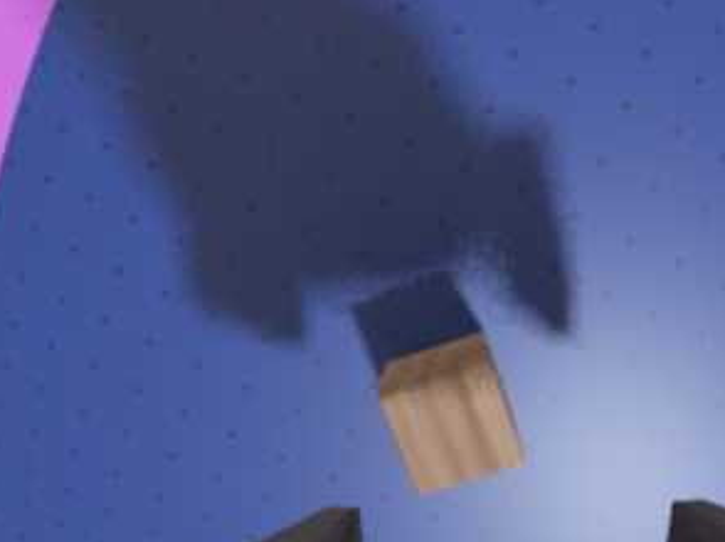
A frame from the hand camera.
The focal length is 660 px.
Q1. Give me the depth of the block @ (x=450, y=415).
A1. 15.6 cm.

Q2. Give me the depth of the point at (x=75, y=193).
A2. 18.9 cm.

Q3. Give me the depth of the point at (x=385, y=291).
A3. 18.2 cm.

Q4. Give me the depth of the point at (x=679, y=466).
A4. 18.1 cm.

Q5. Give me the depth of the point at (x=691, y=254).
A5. 17.0 cm.

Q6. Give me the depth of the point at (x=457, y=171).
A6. 17.4 cm.

